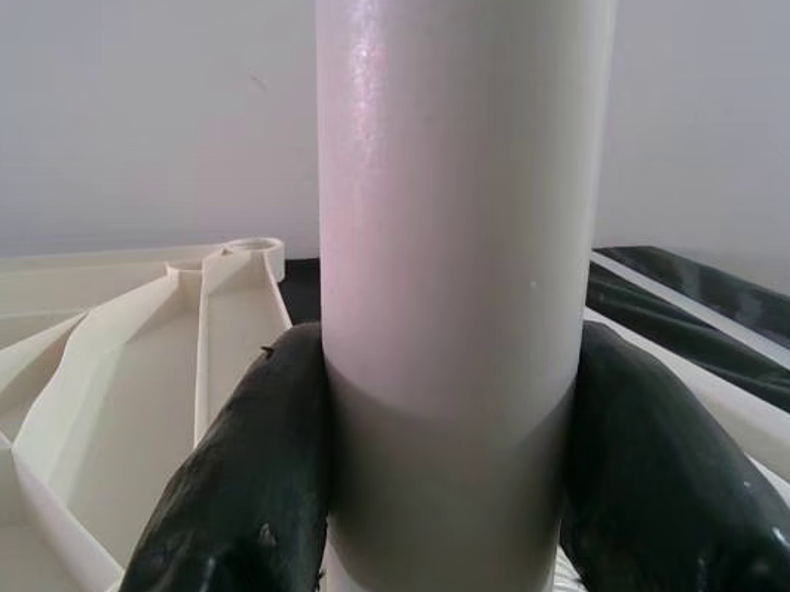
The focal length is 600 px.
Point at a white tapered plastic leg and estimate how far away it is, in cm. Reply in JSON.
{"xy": [465, 57], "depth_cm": 6.1}
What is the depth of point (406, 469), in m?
0.07
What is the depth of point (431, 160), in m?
0.06
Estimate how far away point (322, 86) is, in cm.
7.2
